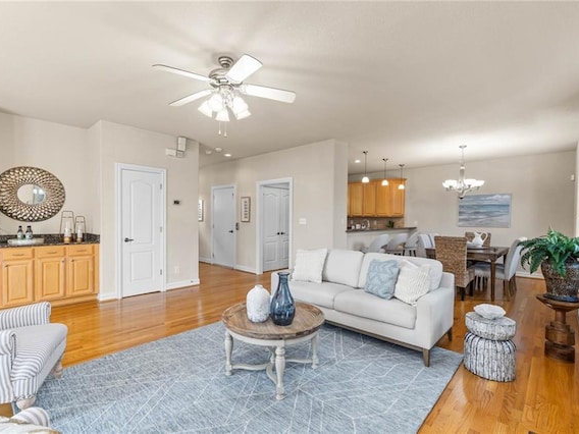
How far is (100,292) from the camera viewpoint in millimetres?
4342

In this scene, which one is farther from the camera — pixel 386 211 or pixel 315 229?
pixel 386 211

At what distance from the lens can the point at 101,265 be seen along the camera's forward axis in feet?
14.3

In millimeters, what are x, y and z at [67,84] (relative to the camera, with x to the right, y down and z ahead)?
(-2320, -1391, 3059)

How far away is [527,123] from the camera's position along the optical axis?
4419 mm

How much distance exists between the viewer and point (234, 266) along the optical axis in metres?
7.06

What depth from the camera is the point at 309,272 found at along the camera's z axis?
12.1 feet

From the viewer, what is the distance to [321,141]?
5.39 meters

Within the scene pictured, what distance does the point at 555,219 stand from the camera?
6352 mm

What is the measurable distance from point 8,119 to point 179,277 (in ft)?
11.0

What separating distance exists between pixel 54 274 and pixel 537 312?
655 centimetres

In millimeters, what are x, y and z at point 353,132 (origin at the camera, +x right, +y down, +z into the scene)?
(1024, -1362, 4898)

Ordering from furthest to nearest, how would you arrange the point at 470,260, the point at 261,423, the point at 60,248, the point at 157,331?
the point at 470,260 > the point at 60,248 > the point at 157,331 > the point at 261,423

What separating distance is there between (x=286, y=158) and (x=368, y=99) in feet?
8.81

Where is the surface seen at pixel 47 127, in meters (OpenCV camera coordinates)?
(-3.63, -1.34, 4.37)

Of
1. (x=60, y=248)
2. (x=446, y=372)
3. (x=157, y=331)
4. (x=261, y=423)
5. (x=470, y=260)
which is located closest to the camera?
(x=261, y=423)

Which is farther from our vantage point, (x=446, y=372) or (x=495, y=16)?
(x=446, y=372)

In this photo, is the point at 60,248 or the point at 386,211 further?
the point at 386,211

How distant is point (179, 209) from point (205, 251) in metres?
3.08

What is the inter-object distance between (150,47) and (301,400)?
2.92 m

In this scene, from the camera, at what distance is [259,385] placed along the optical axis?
225 cm

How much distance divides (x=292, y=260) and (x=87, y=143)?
13.2ft

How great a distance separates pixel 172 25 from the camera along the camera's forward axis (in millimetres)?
2126
